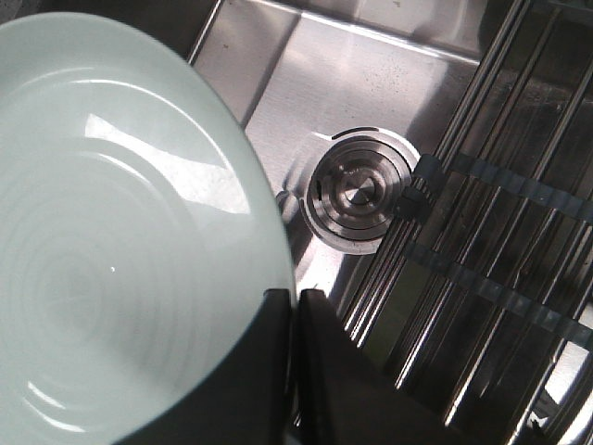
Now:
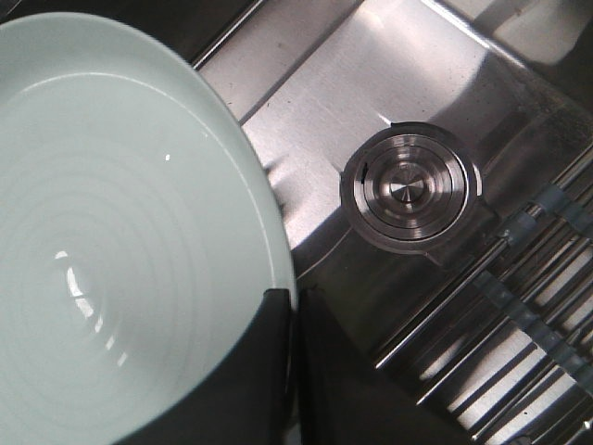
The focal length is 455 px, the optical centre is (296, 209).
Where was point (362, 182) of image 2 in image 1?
[319, 198]
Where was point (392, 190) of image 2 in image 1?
[348, 197]
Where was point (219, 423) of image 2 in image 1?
on the gripper
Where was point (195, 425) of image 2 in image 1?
on the gripper
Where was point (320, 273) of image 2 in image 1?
hidden
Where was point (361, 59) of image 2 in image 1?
[286, 90]
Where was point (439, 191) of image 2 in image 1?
[390, 183]
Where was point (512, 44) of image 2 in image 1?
[407, 32]
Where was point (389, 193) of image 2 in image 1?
[346, 200]
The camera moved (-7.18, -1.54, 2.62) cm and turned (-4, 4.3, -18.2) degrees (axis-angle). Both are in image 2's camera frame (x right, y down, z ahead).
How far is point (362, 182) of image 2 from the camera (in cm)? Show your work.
Match in image 1: (319, 198)
Lens distortion: small
Without the rotation = (319, 198) rotated by (4, -4.3, 18.2) degrees = (293, 169)
Disparity in x = 293 - 362 = -69 px
Pixels from centre = 293 - 296 = -3 px
Depth = (focal length * move right - pixels from centre * move ahead) / disparity = (455 * (-7.18) - (-3) * 2.62) / (-69) = (-3266.9 - (-7.86)) / (-69) = -3259.04 / (-69) = 47.2 cm
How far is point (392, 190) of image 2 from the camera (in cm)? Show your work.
Match in image 1: (348, 197)
Lens distortion: small
Without the rotation = (348, 197) rotated by (4, -4.3, 18.2) degrees = (320, 177)
Disparity in x = 320 - 392 = -72 px
Pixels from centre = 320 - 296 = 24 px
Depth = (focal length * move right - pixels from centre * move ahead) / disparity = (455 * (-7.18) - 24 * 2.62) / (-72) = (-3266.9 - 62.88) / (-72) = -3329.78 / (-72) = 46.2 cm
